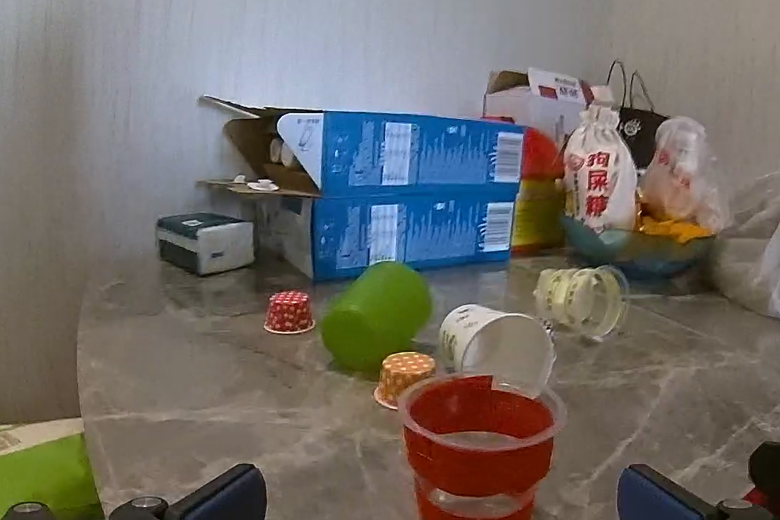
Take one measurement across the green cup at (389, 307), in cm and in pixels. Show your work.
Actual span ≈ 10.5 cm
Opposite edges: (332, 362), (422, 276)
Span in the image = √((422 - 332)² + (362 - 276)²) = 124 px
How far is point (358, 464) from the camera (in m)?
0.324
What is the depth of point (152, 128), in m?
0.680
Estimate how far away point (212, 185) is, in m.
0.751
